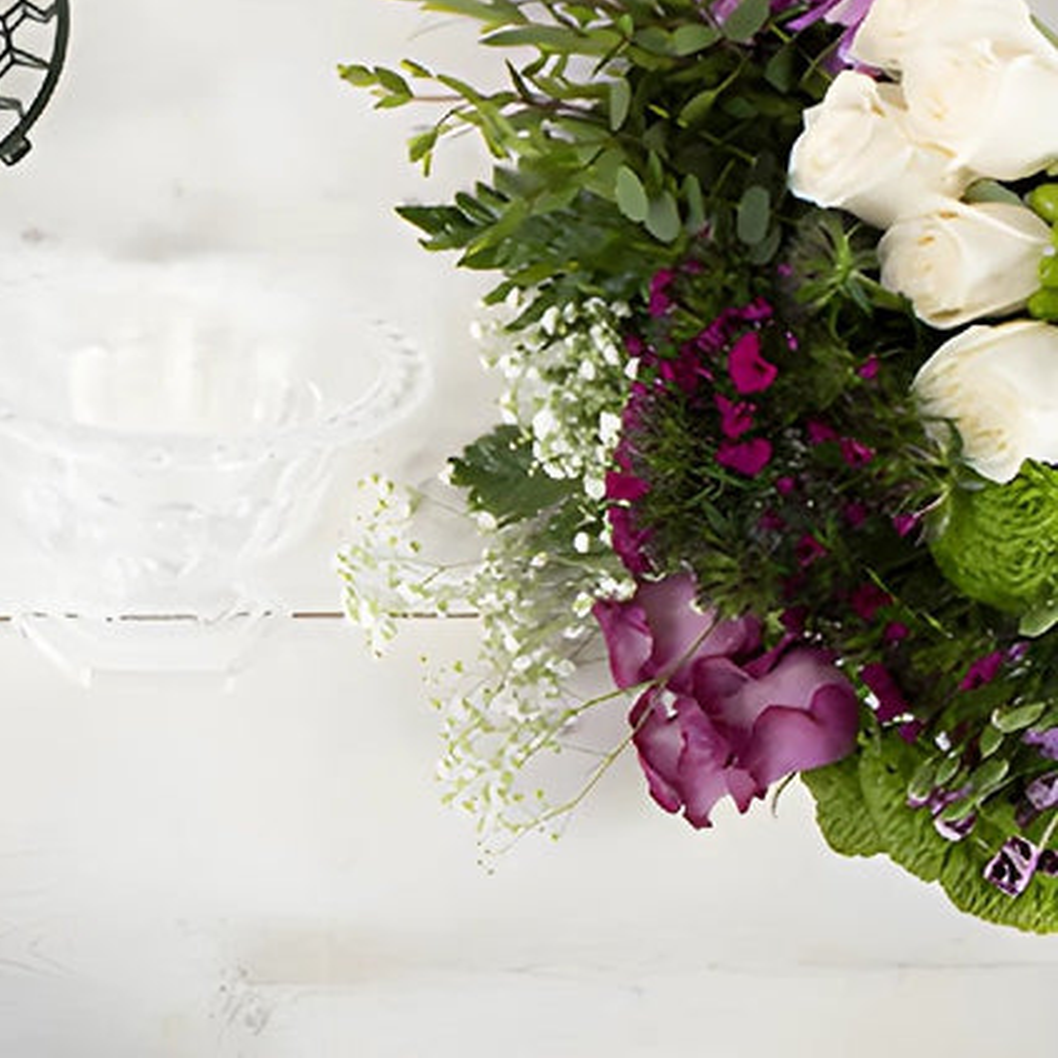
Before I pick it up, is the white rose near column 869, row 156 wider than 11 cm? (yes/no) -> no
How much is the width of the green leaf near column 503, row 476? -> 4.6 cm
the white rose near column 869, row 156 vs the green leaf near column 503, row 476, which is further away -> the green leaf
